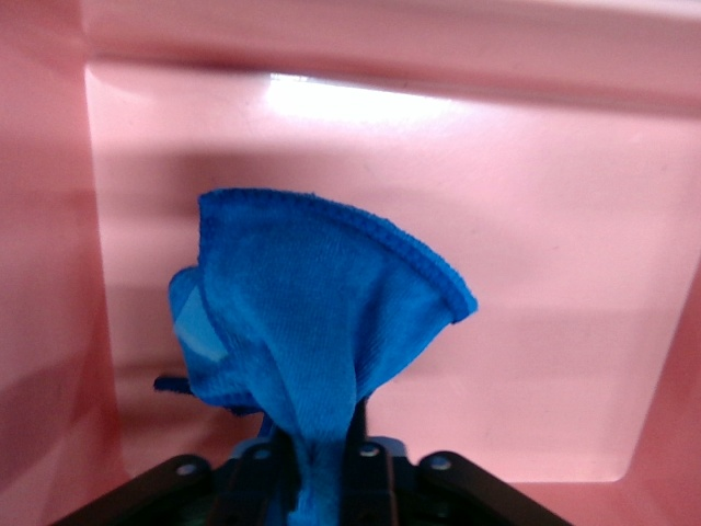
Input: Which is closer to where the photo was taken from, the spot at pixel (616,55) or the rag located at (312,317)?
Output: The rag located at (312,317).
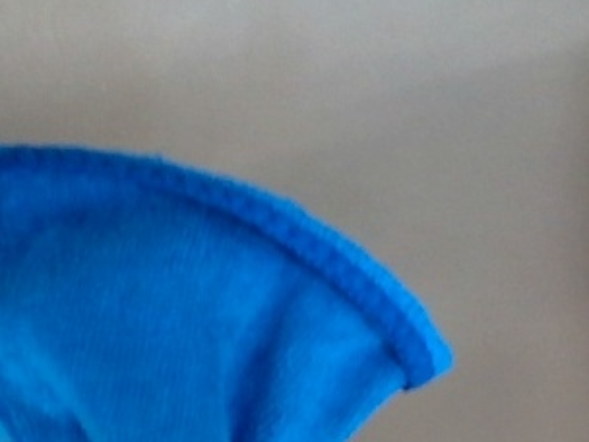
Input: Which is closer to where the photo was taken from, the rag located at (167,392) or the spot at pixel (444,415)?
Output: The rag located at (167,392).
